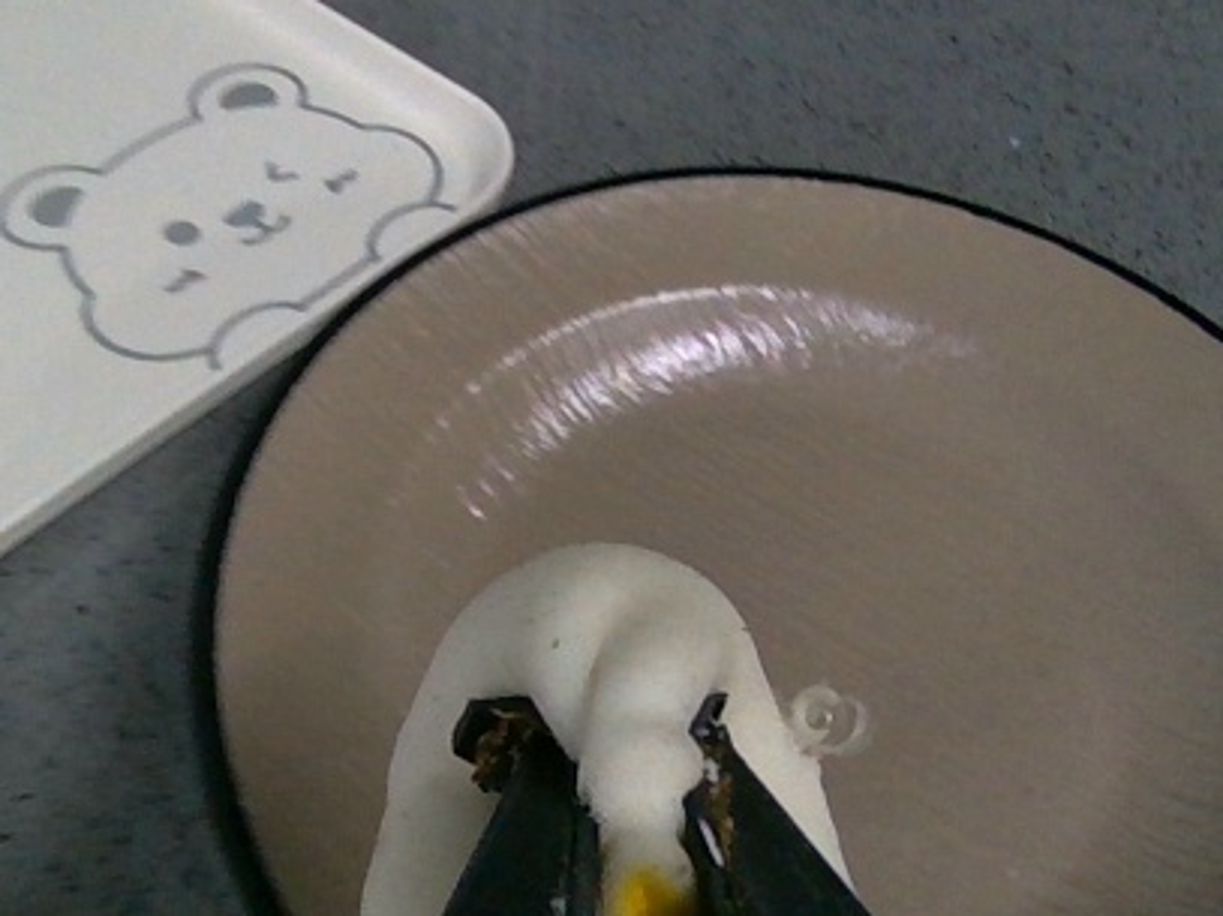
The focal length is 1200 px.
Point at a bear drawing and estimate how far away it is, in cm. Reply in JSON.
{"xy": [220, 208], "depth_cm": 33.4}
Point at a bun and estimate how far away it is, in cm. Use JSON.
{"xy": [581, 677], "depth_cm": 9.0}
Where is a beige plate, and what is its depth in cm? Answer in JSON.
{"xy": [987, 554], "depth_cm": 24.8}
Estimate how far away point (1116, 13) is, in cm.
39.2
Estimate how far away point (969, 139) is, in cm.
35.0
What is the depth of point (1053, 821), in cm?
21.5
